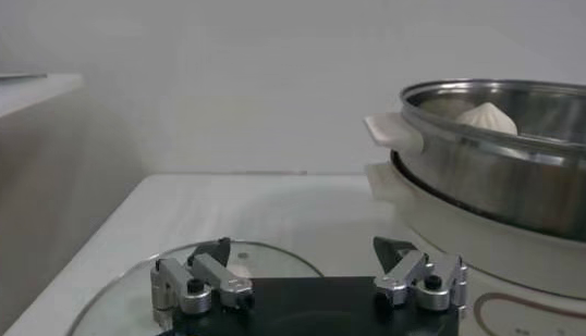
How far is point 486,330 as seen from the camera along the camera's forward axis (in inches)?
13.16

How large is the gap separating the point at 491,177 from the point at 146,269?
408mm

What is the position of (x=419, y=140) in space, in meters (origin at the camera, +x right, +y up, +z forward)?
(0.121, 0.026, 0.343)

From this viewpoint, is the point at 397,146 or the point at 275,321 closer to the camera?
the point at 275,321

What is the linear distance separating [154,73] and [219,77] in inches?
4.78

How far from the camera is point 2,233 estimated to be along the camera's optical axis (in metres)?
0.77

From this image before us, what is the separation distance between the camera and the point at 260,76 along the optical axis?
2.144ft

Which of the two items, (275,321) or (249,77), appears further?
(249,77)

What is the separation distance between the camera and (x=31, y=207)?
750 mm

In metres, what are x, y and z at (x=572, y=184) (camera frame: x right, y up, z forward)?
(0.200, -0.012, 0.259)

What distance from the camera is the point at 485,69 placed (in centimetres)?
65.1

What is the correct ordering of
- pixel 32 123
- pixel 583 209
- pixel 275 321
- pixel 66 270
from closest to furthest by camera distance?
pixel 275 321
pixel 583 209
pixel 66 270
pixel 32 123

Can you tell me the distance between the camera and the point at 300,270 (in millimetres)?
452

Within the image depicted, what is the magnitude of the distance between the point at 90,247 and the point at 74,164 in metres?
0.29

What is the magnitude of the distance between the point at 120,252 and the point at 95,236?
0.07 metres

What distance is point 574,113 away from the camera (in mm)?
456

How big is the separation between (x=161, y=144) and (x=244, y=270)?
0.37 meters

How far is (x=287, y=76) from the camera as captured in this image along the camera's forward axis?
0.65 meters

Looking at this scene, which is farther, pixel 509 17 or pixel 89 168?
pixel 89 168

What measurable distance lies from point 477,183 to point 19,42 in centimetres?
76.8

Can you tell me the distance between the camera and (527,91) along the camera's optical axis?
1.565 ft

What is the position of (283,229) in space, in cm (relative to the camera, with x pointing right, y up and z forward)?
(-1.5, -9.4, 54.6)

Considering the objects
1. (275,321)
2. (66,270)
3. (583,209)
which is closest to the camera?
(275,321)
